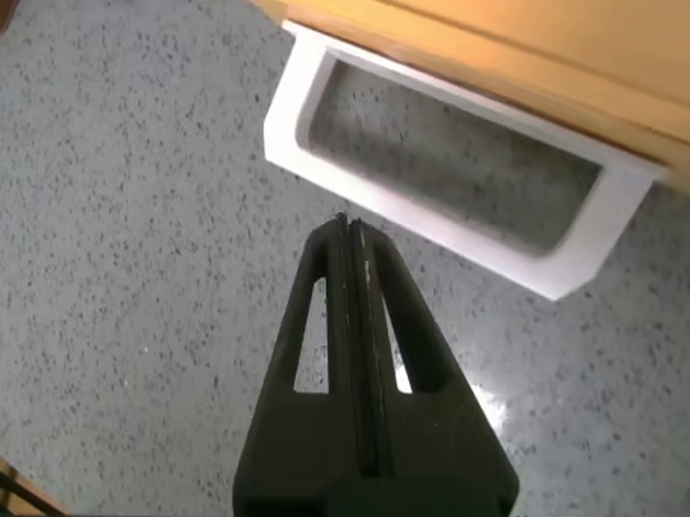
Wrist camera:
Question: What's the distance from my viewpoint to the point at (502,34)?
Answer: 0.150 metres.

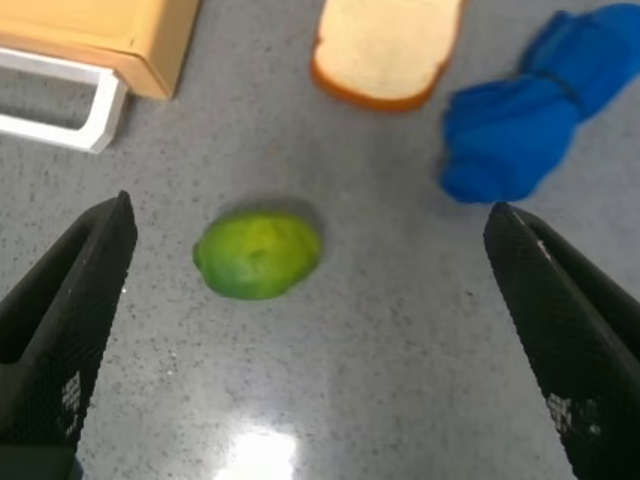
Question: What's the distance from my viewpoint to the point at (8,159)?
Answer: 0.375 metres.

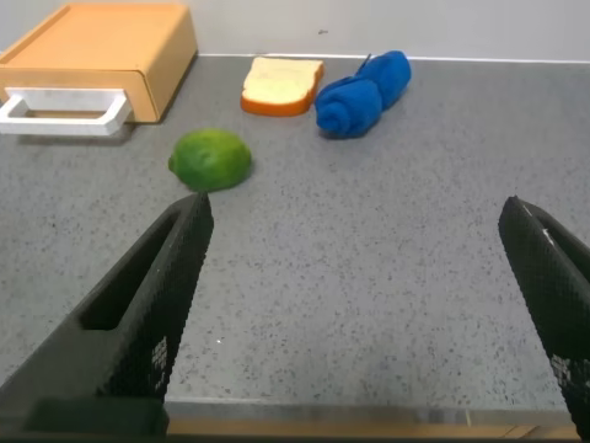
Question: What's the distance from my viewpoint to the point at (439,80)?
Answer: 0.603 metres.

